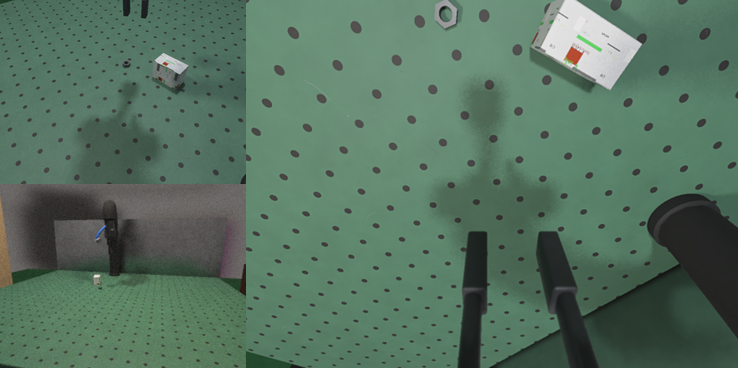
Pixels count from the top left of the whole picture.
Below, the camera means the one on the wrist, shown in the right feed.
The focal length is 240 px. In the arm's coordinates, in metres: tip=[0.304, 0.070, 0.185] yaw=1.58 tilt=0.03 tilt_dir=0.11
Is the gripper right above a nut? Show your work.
Nut: at (438, 11)
Where the gripper would land: (497, 113)
Offset right in the picture ≈ -0.054 m
Offset up in the picture ≈ 0.095 m
Picture right, in the arm's axes = (cos(yaw), sin(yaw)) = (cos(1.58), sin(1.58)) = (-0.009, 1.000)
Picture up, in the arm's axes = (-sin(yaw), cos(yaw)) = (-1.000, -0.009)
Move = offset right × picture right + offset up × picture up = -0.054 × (-0.009, 1.000) + 0.095 × (-1.000, -0.009) = (-0.095, -0.055) m
New position = tip + move = (0.304, 0.070) + (-0.095, -0.055) = (0.209, 0.015) m
Distance to move = √((-0.095)² + (-0.055)²) = 0.110 m
Lined up (within 0.02 m)? 0.110 ≥ 0.02, so no
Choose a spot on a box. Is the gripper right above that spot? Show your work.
Box: at (584, 42)
Where the gripper would land: (497, 113)
Offset right in the picture ≈ 0.067 m
Offset up in the picture ≈ 0.071 m
Picture right, in the arm's axes = (cos(yaw), sin(yaw)) = (cos(1.58), sin(1.58)) = (-0.009, 1.000)
Picture up, in the arm's axes = (-sin(yaw), cos(yaw)) = (-1.000, -0.009)
Move = offset right × picture right + offset up × picture up = 0.067 × (-0.009, 1.000) + 0.071 × (-1.000, -0.009) = (-0.072, 0.066) m
New position = tip + move = (0.304, 0.070) + (-0.072, 0.066) = (0.232, 0.136) m
Distance to move = √((-0.072)² + 0.066²) = 0.098 m
Lined up (within 0.02 m)? 0.098 ≥ 0.02, so no
